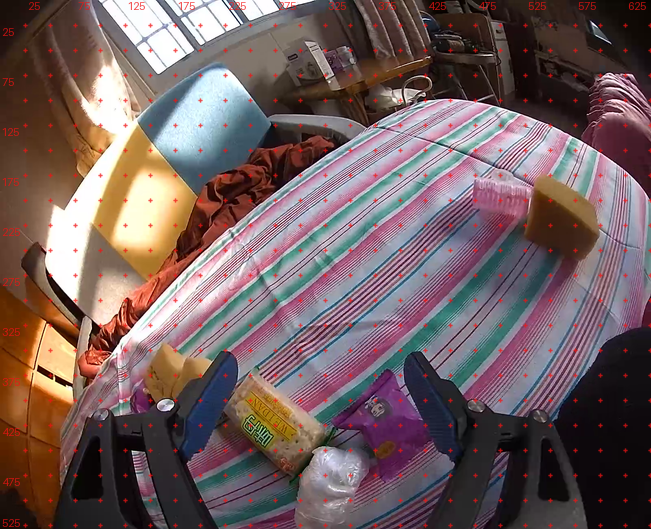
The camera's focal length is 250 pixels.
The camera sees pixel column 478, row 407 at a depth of 65 millimeters.
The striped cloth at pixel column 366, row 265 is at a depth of 249 millimeters.
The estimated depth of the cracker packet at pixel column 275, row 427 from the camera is 173 millimeters.
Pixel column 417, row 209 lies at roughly 260 millimeters from the camera.
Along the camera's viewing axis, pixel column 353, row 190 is 323 millimeters out.
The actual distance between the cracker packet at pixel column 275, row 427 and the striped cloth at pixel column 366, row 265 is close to 174 millimeters.
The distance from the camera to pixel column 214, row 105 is 650 millimeters.
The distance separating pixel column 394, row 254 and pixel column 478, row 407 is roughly 192 millimeters.
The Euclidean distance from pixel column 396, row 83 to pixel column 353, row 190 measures 786 millimeters.
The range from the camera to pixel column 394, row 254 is 242 millimeters.
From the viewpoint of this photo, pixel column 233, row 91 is 652 millimeters away.
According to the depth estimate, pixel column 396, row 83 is 698 millimeters from the camera.
